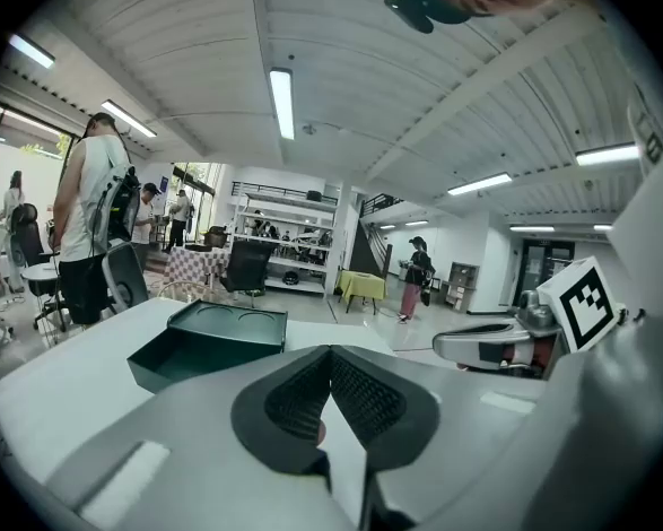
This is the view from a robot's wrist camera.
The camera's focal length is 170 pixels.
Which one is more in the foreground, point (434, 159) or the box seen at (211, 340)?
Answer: The box seen at (211, 340)
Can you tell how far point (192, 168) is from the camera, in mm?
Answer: 3805 millimeters
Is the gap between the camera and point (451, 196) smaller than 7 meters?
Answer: Yep
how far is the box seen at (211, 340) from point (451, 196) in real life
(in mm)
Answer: 4708 millimeters
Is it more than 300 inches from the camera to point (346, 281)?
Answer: Nope
